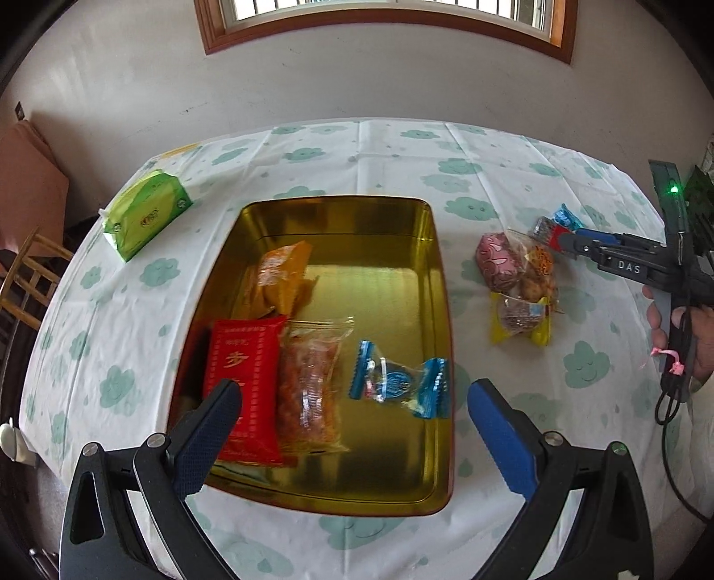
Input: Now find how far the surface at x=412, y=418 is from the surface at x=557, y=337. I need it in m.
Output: Roughly 0.155 m.
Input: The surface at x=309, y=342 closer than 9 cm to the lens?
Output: No
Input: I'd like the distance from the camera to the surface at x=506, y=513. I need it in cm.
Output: It's about 13.3 cm away.
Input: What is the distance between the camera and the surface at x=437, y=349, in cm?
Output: Its depth is about 19.2 cm.
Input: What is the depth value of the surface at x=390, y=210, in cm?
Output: It's roughly 24.0 cm from the lens.
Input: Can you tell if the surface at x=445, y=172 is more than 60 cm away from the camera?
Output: No
